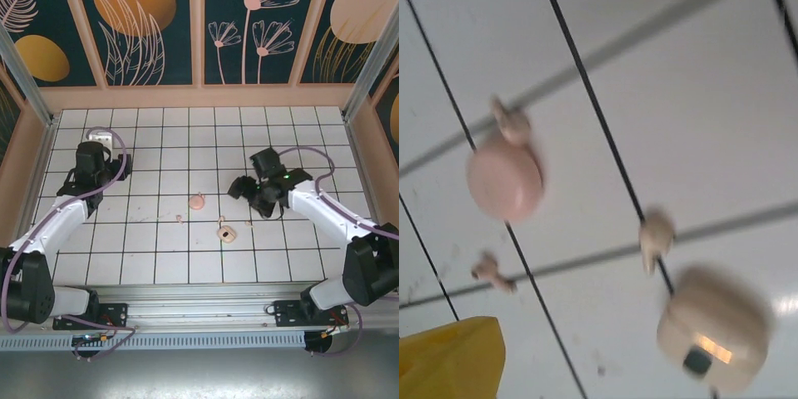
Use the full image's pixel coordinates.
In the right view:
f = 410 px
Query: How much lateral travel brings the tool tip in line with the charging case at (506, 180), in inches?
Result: left: 3
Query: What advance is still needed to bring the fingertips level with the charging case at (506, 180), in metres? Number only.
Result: 0.14
